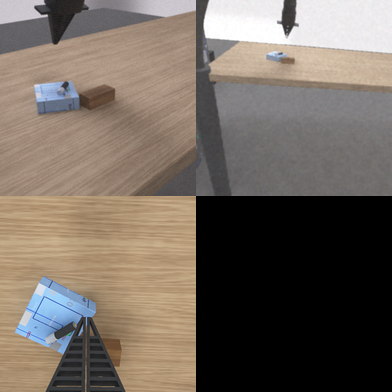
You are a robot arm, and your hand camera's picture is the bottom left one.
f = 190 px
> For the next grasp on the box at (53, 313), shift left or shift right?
left
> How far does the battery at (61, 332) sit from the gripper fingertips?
9.3 centimetres
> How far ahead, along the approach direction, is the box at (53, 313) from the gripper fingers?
5.2 centimetres
